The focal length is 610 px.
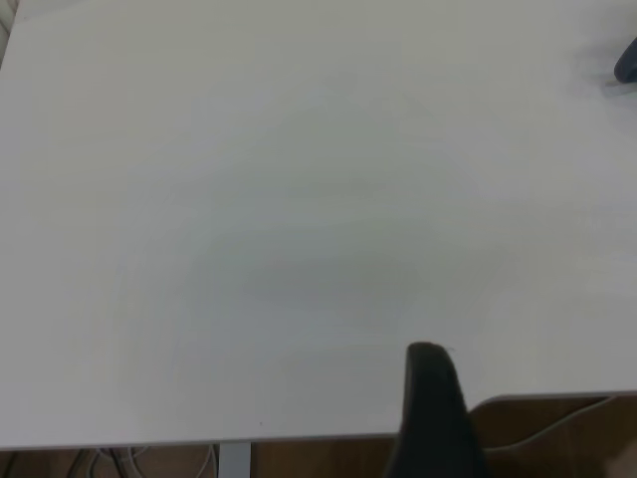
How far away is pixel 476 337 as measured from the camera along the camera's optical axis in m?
0.482

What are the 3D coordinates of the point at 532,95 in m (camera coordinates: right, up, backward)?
(0.196, 0.143, -0.581)

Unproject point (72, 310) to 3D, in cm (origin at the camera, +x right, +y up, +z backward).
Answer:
(-20.7, -5.2, -50.3)

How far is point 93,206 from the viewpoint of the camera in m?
0.545

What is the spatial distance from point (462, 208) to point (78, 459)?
1.024 m

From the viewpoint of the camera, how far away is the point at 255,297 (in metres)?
0.503

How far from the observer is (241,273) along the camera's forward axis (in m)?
0.512

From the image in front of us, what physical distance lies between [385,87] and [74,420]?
39.9cm

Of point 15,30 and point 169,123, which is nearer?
point 169,123

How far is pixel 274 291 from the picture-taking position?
19.85 inches

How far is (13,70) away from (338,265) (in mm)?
390

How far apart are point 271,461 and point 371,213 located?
78.1 cm

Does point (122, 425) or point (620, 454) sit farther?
point (620, 454)

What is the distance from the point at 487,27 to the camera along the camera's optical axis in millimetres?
619

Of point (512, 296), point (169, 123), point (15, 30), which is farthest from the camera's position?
point (15, 30)

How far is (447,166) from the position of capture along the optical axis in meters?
0.550

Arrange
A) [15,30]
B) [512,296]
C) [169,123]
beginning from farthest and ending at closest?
[15,30] > [169,123] > [512,296]

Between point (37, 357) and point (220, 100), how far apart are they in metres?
0.282

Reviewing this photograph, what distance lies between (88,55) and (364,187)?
1.041 ft

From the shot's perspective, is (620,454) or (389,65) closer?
(389,65)

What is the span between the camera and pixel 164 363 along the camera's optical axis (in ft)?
1.579

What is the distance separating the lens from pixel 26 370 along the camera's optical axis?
48.3 cm

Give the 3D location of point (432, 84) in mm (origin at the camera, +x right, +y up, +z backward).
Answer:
(103, 157, -590)
